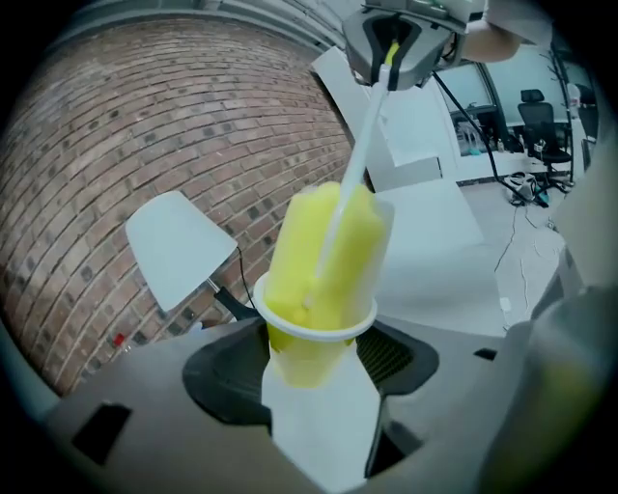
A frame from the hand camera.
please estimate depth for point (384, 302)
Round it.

25cm.

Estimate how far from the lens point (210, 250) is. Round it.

23cm.

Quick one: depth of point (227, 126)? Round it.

43cm.

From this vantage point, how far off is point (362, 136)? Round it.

7cm.

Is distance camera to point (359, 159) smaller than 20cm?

Yep.

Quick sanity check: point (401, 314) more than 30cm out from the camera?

Nope.

